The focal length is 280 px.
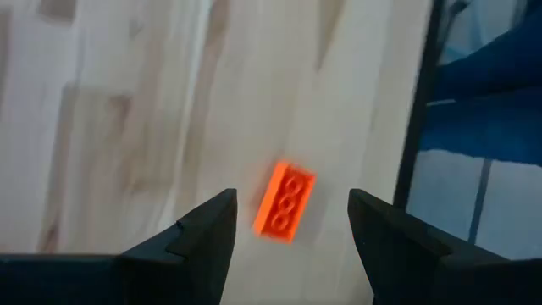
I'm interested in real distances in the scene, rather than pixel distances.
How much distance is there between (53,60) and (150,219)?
0.130m

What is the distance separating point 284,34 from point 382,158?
162 millimetres

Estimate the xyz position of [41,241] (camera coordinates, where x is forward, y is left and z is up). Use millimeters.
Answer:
(191, 162, -61)

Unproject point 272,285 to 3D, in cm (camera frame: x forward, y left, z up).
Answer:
(25.9, 0.1, -12.3)

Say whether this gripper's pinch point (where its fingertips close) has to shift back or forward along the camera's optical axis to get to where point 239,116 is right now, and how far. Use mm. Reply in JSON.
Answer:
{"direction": "forward", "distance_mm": 124}

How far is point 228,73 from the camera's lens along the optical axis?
8.94 inches

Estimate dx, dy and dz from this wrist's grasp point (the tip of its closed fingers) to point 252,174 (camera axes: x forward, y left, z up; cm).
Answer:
(13.3, 2.8, 0.1)

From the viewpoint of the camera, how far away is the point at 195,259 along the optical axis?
6.0 cm

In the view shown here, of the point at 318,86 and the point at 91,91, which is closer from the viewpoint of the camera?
the point at 91,91

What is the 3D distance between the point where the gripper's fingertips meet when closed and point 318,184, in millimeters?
161

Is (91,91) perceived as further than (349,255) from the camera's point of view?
No

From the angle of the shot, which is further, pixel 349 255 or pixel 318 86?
pixel 349 255

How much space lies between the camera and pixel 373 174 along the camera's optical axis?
0.290 m

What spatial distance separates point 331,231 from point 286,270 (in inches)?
2.32

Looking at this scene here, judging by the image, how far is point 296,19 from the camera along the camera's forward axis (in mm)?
244

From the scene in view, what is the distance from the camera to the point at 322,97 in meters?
0.260

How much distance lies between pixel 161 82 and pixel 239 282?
18.3cm

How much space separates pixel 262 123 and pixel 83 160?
139 millimetres

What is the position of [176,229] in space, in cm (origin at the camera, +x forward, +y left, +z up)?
(7.0, 2.5, -1.9)

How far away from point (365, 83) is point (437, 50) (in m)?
0.108

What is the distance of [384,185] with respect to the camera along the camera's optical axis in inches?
11.71

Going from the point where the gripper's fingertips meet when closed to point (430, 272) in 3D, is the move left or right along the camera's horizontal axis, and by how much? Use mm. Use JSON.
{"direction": "right", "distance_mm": 26}

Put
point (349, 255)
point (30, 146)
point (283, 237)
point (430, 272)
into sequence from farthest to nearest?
point (349, 255) → point (283, 237) → point (30, 146) → point (430, 272)

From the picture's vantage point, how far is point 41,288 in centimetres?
3.5

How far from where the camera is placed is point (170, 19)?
20.8 centimetres

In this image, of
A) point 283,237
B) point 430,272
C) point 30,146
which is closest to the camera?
point 430,272

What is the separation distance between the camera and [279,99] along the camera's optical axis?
0.804ft
